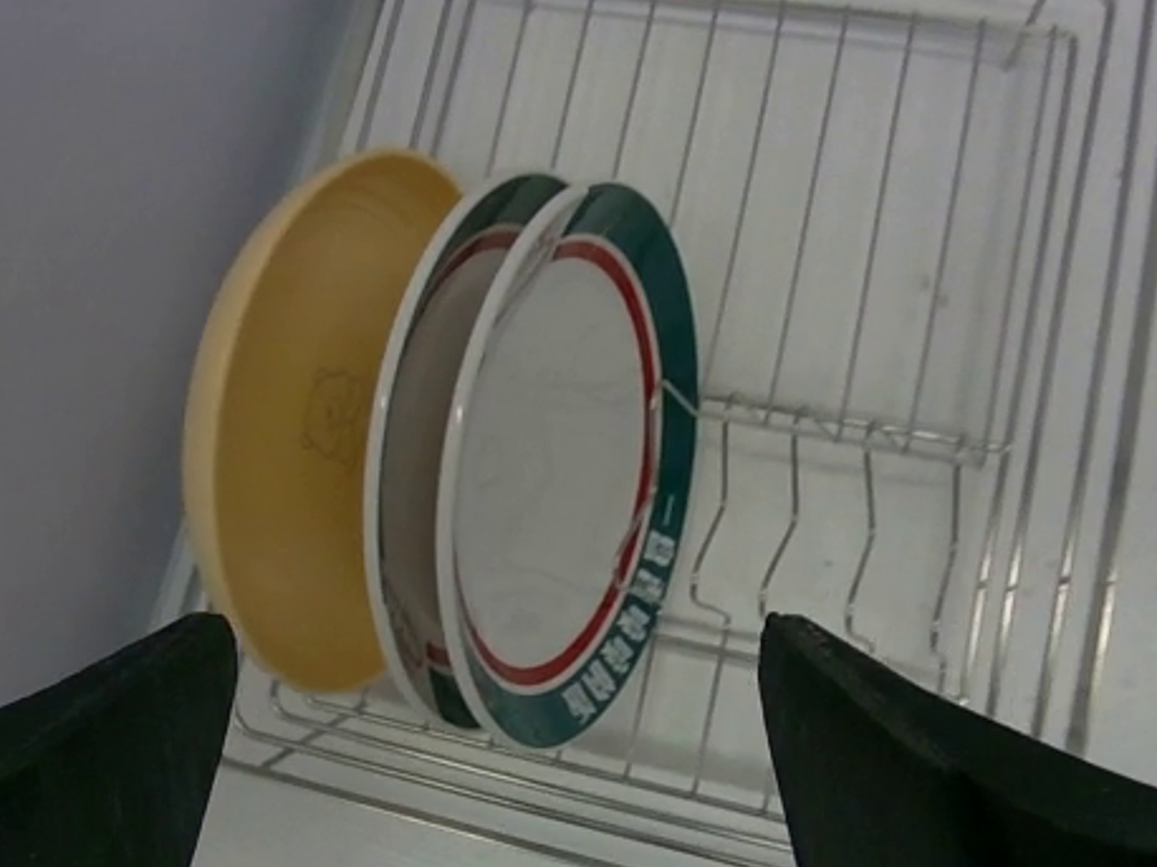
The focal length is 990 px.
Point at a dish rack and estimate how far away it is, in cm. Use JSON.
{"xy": [898, 120], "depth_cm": 46.1}
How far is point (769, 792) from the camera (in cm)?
42.7
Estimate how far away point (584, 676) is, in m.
0.38
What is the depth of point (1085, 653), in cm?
41.6
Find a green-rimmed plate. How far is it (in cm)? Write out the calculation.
Location: (534, 635)
Edge pixels: (531, 746), (601, 185)
Span in pixels = sqrt((601 - 531)^2 + (746 - 185)^2) = 565 px
Actual span ≈ 18.6 cm
Depth = focal length * actual span / span in pixels = 990 * 18.6 / 565 = 32.6 cm
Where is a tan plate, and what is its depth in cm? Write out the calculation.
Location: (291, 345)
Edge pixels: (264, 665), (345, 163)
Span in pixels = sqrt((345 - 264)^2 + (665 - 163)^2) = 508 px
Actual span ≈ 15.8 cm
Depth = focal length * actual span / span in pixels = 990 * 15.8 / 508 = 30.8 cm
